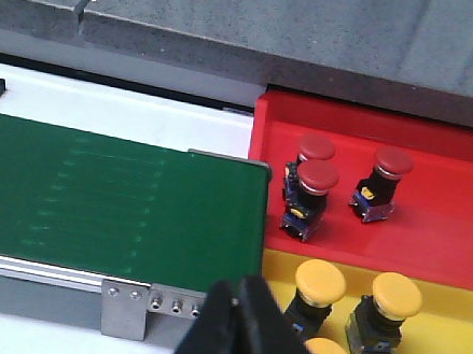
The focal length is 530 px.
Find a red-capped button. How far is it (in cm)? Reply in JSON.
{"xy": [319, 177], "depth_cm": 47.8}
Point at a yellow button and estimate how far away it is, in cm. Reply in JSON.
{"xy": [321, 285], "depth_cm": 38.6}
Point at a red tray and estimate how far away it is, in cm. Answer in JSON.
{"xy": [470, 226], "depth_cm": 57.6}
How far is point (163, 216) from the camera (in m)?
0.42
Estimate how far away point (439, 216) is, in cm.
57.8
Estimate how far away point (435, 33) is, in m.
0.71
